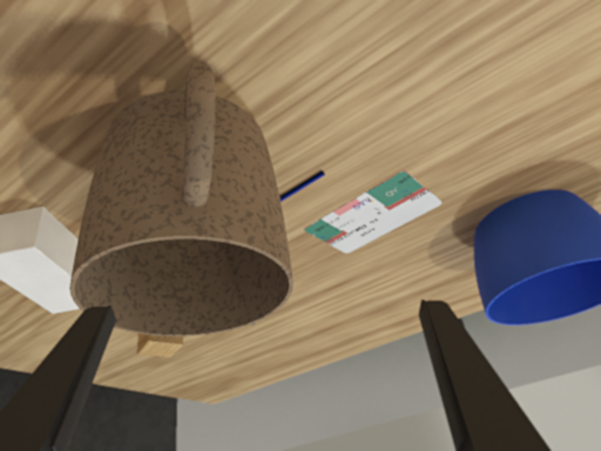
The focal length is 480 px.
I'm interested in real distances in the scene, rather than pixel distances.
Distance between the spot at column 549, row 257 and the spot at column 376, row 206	115mm
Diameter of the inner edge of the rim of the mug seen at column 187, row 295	94mm
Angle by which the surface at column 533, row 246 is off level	84°
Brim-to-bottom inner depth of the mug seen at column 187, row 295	84mm
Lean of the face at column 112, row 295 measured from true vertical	1°
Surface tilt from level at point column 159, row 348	2°
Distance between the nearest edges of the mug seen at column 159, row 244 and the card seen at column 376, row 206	66mm
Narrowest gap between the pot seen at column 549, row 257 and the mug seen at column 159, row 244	164mm
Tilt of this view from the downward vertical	56°
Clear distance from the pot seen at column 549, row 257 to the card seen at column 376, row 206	43mm
